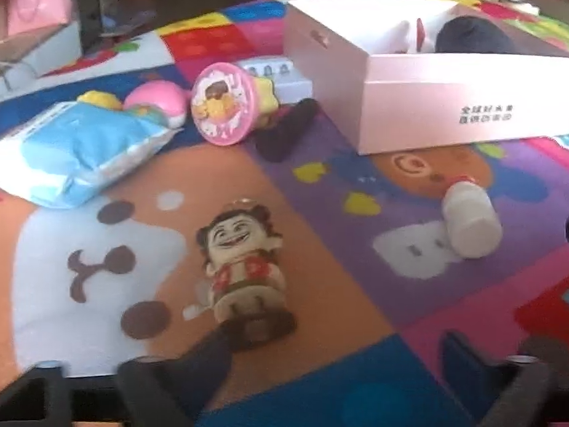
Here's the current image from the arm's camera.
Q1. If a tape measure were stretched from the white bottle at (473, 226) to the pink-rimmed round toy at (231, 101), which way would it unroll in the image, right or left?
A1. Left.

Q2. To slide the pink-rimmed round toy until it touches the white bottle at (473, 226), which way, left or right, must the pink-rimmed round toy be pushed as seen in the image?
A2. Right.

